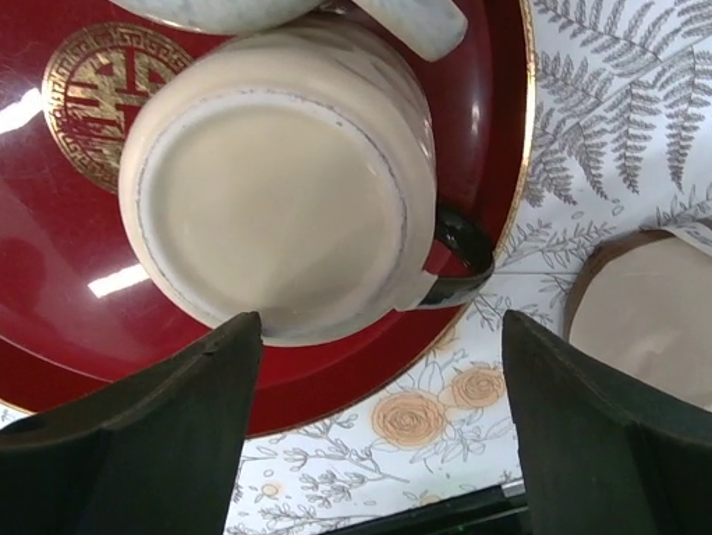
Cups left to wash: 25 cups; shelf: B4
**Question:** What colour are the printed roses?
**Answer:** The printed roses are a pale orange.

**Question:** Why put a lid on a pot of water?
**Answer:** A lid traps heat, so the water boils sooner.

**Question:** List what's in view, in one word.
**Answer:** Tableware

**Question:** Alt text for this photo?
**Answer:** A cream mug lies upside down on a red plate between two dark gripper fingers.

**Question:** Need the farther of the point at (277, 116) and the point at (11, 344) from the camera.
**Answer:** the point at (11, 344)

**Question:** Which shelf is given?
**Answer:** Shelf B4

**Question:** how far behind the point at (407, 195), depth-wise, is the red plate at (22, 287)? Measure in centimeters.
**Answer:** 13.5 cm

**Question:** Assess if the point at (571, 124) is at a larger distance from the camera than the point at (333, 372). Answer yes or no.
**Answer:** no

